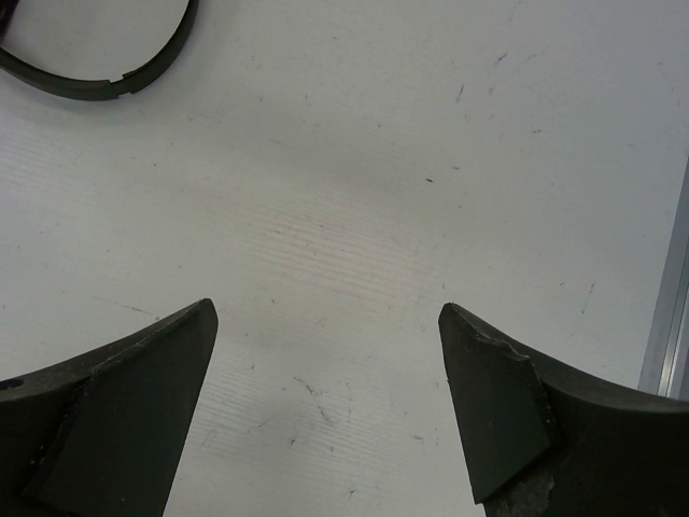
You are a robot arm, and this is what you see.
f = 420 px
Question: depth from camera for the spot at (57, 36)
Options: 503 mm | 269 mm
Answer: 269 mm

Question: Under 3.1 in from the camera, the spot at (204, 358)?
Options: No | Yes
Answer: No

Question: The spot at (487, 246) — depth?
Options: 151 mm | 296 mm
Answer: 296 mm

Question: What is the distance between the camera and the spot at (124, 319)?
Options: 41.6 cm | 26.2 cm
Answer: 26.2 cm

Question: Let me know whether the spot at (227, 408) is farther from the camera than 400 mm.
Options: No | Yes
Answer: No

